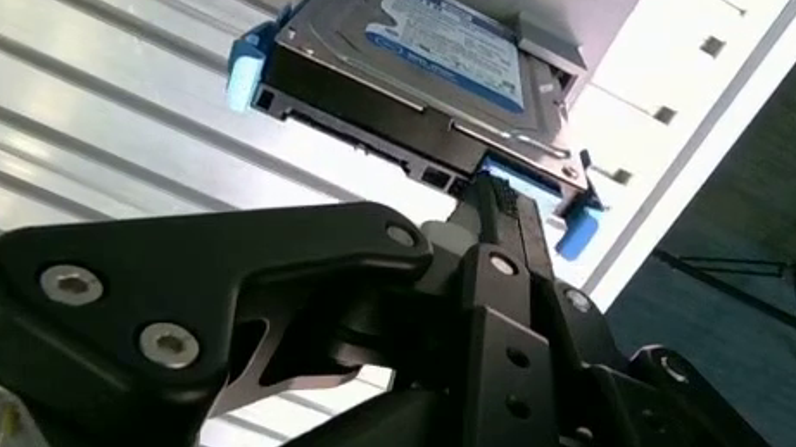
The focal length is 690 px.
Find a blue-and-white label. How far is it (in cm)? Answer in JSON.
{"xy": [446, 38], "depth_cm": 25.5}
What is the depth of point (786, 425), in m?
1.535
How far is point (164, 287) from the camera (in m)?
0.083
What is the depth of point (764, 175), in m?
1.217
